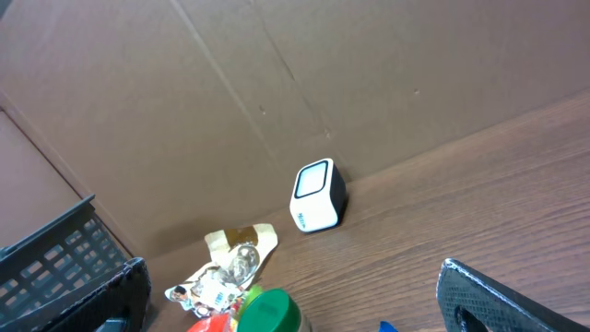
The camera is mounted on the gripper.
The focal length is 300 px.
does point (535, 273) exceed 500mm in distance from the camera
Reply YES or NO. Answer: NO
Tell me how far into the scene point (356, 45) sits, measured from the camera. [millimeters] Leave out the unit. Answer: 548
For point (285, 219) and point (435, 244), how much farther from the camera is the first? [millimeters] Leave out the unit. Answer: 306
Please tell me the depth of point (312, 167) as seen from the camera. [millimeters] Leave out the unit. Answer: 611
